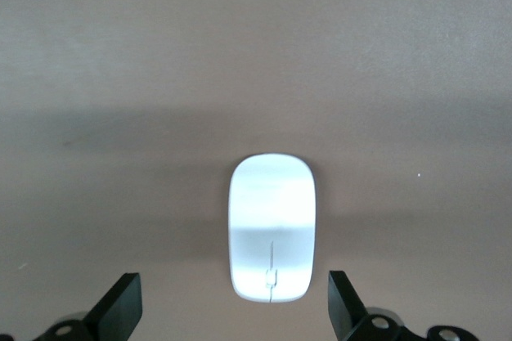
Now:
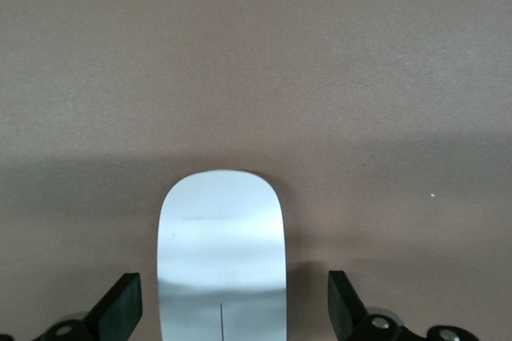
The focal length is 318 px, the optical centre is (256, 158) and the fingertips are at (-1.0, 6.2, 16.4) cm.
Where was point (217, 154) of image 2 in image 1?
[270, 140]
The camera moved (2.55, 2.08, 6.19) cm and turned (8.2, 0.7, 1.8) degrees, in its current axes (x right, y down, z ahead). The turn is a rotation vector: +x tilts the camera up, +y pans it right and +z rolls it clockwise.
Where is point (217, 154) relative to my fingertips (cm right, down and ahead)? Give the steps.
Match in image 1: (270, 140)
Lens distortion: small
Without the rotation = (270, 140) rotated by (-8.2, -0.7, -1.8) degrees = (266, 185)
Shift in x = 266 − 217 = 49 px
Pixels from centre = 266 − 256 = 10 px
Depth = (focal length × move right − pixels from centre × move ahead) ÷ shift = (318 × 2.55 − 10 × 6.19) ÷ 49 = (810.9 − 61.9) ÷ 49 = 749 ÷ 49 = 15.3 cm
Right of the camera = (x − centre x) × depth ÷ focal length = (217 − 256) × 15.3 ÷ 318 = -1.9 cm
Down from the camera = (y − centre y) × depth ÷ focal length = (154 − 158) × 15.3 ÷ 318 = -0.2 cm
From the fingertips = (right, down, depth) − fingertips = (-1.9, -0.2, 15.3) − (-1.0, 6.2, 16.4) = (-0.9, -6.4, -1.1) cm
Between the fingers? no
